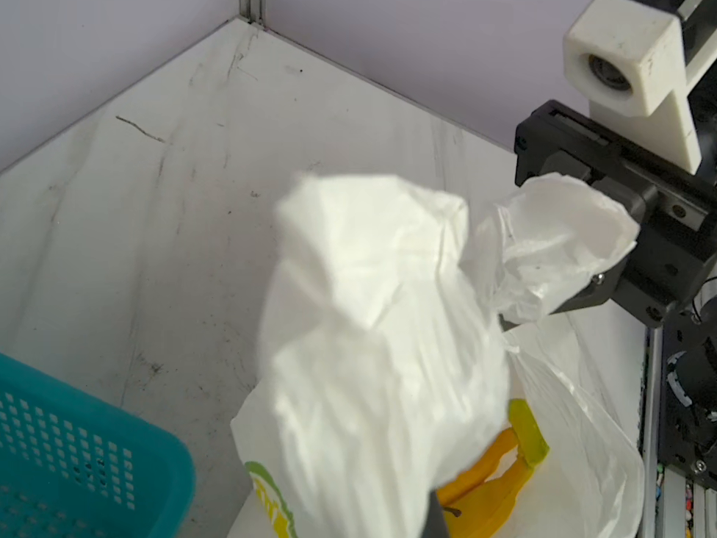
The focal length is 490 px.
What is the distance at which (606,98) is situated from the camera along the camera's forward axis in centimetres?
16.8

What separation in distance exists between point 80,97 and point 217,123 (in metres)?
0.157

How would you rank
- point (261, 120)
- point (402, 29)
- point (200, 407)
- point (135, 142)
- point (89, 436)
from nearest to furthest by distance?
point (89, 436) < point (200, 407) < point (135, 142) < point (261, 120) < point (402, 29)

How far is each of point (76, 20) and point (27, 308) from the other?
11.96 inches

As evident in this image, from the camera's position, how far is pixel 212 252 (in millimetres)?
543

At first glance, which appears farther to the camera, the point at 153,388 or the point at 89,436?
the point at 153,388

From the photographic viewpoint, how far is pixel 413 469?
2.85 inches

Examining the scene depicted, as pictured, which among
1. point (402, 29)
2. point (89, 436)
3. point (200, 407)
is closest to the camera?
point (89, 436)

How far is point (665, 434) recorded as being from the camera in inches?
19.76

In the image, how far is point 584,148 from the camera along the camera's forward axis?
0.214 metres

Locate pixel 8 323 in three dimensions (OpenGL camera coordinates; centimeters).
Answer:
(-30.2, -4.2, -47.0)

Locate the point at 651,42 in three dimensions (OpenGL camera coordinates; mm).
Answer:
(91, 65, -140)

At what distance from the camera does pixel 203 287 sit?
1.700ft

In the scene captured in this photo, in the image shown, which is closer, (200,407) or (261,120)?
(200,407)

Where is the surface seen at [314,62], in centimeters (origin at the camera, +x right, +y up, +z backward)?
(-6.6, 30.2, -75.7)

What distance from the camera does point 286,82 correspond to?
71.8cm

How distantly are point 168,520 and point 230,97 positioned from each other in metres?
0.512

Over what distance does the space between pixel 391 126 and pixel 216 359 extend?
0.391 meters

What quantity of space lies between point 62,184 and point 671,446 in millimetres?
688

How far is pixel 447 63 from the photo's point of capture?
2.419 feet

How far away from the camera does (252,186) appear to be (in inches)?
23.63

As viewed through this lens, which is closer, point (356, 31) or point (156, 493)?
point (156, 493)

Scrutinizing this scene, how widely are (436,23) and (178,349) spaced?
21.32 inches
